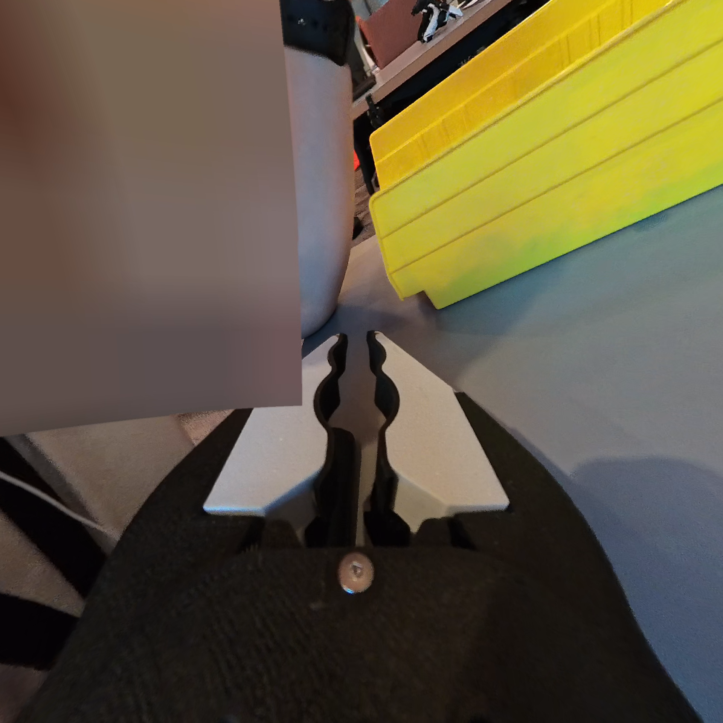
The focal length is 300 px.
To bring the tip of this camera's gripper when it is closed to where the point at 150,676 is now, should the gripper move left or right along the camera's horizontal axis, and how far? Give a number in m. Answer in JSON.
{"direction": "left", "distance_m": 0.026}

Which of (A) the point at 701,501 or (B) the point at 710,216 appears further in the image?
(B) the point at 710,216

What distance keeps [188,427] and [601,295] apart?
13.48 inches

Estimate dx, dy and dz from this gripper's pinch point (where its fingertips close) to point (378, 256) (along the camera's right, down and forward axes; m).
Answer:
(0.022, -0.114, 0.214)

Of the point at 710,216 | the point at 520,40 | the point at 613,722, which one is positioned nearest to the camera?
the point at 613,722

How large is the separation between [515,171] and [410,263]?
0.074 meters

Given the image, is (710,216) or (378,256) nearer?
(710,216)

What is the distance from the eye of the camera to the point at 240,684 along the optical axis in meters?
0.040

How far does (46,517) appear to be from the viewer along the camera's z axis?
0.110 metres

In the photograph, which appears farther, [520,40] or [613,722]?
[520,40]

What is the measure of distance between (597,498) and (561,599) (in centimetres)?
8.8

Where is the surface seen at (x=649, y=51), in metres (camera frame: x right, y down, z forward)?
(0.122, -0.131, 0.128)

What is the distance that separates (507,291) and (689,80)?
118 mm

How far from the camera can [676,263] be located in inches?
6.25

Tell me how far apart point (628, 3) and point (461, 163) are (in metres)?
0.268

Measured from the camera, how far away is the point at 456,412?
0.088 metres

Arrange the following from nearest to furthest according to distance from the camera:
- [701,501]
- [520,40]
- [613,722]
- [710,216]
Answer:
[613,722]
[701,501]
[710,216]
[520,40]

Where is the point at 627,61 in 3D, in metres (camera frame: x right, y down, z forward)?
(0.114, -0.129, 0.130)

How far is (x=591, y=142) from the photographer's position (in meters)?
0.153

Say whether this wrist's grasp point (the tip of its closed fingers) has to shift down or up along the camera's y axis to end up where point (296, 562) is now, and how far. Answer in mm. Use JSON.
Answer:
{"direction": "down", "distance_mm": 47}

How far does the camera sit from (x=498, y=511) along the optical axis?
64 mm

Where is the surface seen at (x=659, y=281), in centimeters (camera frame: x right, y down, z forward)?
(15.5, -4.1, 15.7)

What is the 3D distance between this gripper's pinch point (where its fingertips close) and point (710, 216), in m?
0.203

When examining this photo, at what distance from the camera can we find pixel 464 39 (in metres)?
1.010

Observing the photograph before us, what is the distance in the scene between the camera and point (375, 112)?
1.097m

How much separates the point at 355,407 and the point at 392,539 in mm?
92

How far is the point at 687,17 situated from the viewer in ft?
0.397
